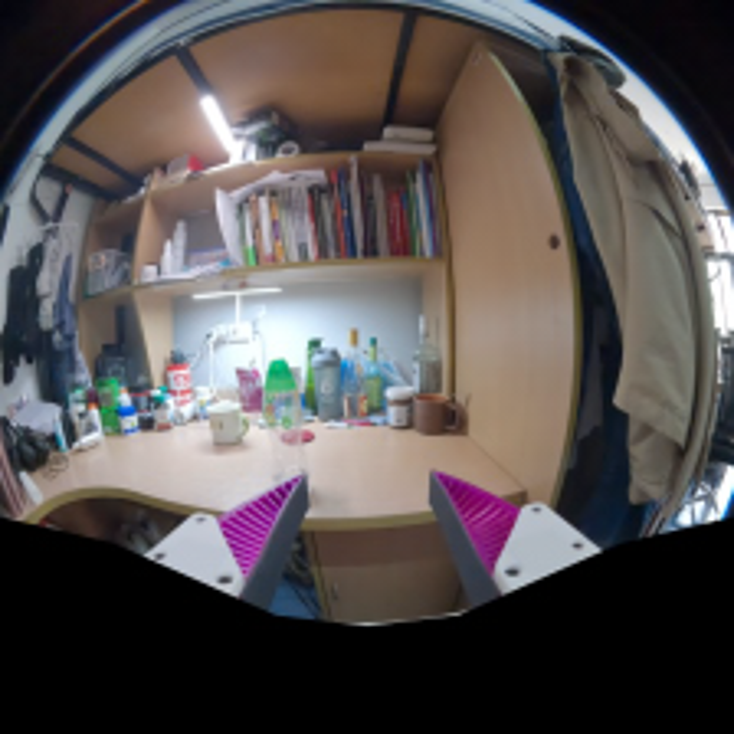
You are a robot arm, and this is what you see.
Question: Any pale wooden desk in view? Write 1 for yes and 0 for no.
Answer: 1

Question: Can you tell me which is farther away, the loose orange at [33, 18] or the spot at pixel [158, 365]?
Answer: can't see any loose orange

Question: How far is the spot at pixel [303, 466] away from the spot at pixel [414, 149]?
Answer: 86.4 cm

